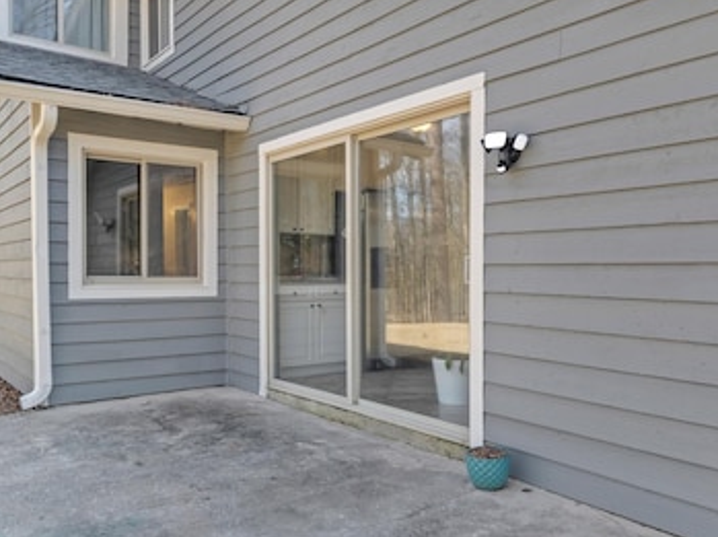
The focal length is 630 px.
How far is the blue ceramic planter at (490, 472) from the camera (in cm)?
317.6
